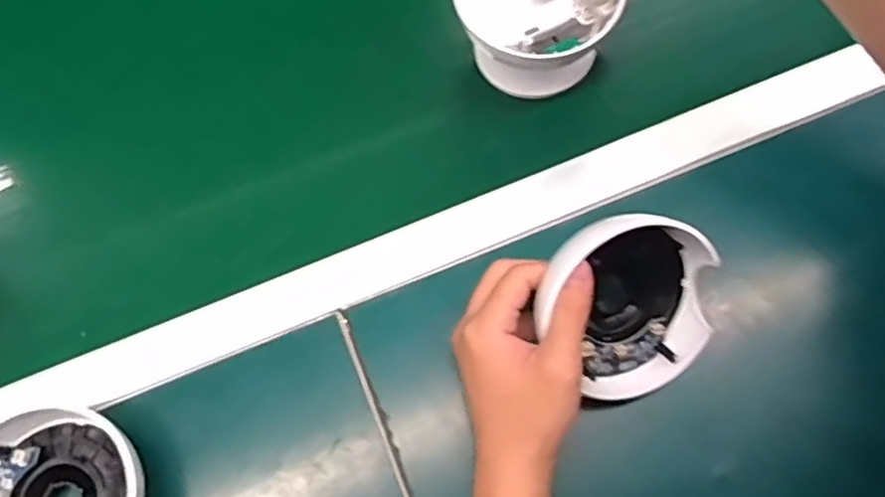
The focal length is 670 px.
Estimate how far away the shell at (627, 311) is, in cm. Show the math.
Opposite edges: (534, 328), (713, 329)
Actual span ≈ 11.1 cm
Span in pixels = sqrt((713 - 534)^2 + (329 - 328)^2) = 179 px
Depth = focal length * actual span / span in pixels = 670 * 11.1 / 179 = 41.5 cm
